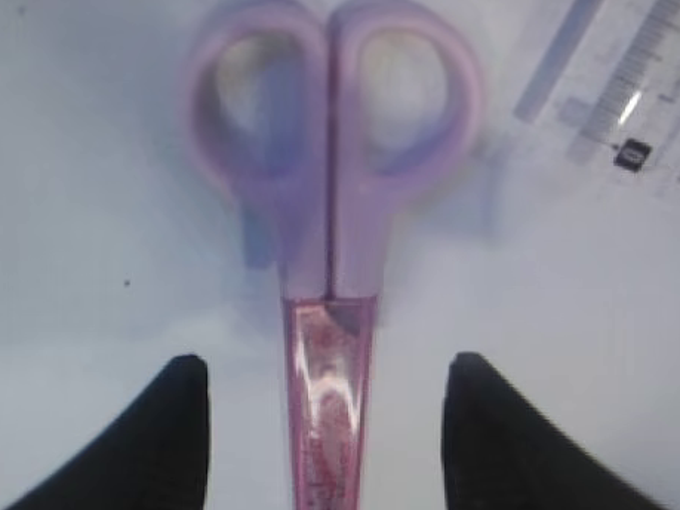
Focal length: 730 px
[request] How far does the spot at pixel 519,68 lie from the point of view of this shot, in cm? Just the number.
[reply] 12.8
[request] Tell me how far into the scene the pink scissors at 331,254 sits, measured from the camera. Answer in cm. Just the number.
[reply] 13.9
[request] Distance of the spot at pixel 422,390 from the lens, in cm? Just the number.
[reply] 16.0
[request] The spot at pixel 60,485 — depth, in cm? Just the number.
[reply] 8.1
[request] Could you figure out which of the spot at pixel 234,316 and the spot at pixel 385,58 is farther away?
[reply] spot at pixel 234,316
